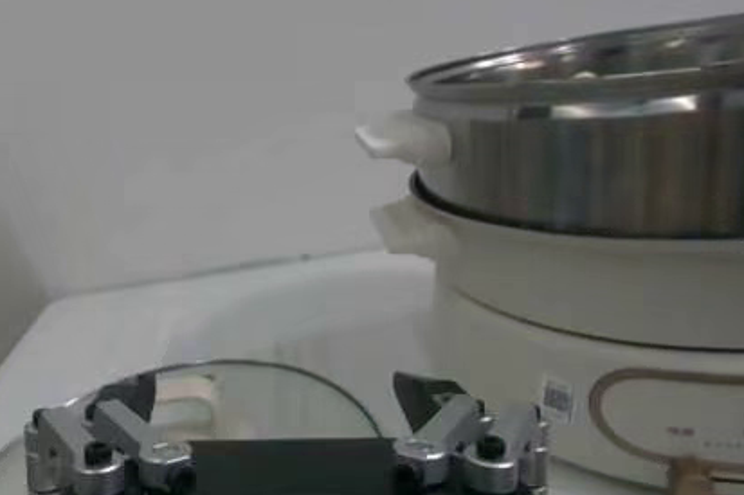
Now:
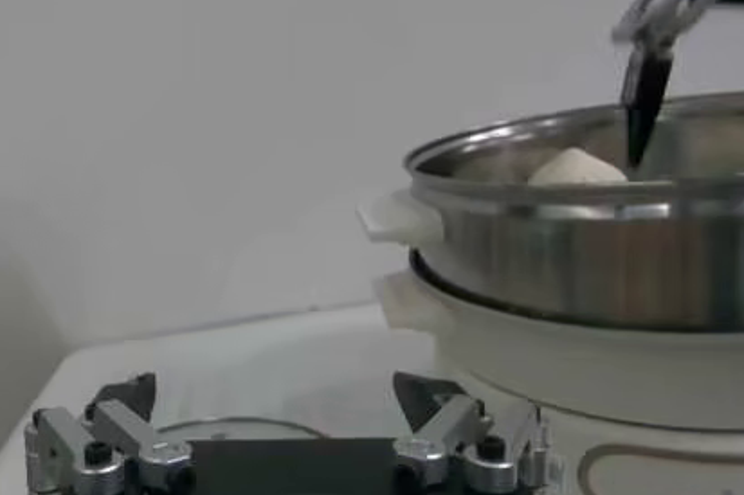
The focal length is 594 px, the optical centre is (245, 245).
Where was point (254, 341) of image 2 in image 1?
[243, 288]
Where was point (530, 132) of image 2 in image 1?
[540, 59]
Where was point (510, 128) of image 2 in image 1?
[519, 55]
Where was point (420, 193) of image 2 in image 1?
[424, 109]
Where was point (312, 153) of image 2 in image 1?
[305, 92]
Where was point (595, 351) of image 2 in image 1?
[615, 266]
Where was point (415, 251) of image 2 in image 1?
[416, 176]
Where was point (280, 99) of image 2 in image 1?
[271, 34]
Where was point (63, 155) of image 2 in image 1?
[42, 92]
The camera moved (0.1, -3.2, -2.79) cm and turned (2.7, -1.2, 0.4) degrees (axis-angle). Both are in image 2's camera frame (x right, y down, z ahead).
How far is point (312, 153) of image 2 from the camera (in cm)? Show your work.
Same point in image 1: (305, 92)
Lens distortion: small
Without the rotation = (305, 92) rotated by (-2.7, 1.2, -0.4) degrees = (316, 121)
Parallax in y = 121 - 153 = -32 px
Pixels from centre = 121 - 245 = -124 px
Depth = (focal length * move down - pixels from centre * move ahead) / parallax = (594 * (-3.2) - (-124) * (-2.79)) / (-32) = (-1900.8 - 345.96) / (-32) = -2246.76 / (-32) = 70.2 cm
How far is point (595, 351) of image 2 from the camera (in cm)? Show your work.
Same point in image 1: (615, 266)
Lens distortion: small
Without the rotation = (615, 266) rotated by (-2.7, 1.2, -0.4) degrees = (634, 292)
Parallax in y = 292 - 351 = -59 px
Pixels from centre = 292 - 245 = 47 px
Depth = (focal length * move down - pixels from centre * move ahead) / parallax = (594 * (-3.2) - 47 * (-2.79)) / (-59) = (-1900.8 - (-131.13)) / (-59) = -1769.67 / (-59) = 30.0 cm
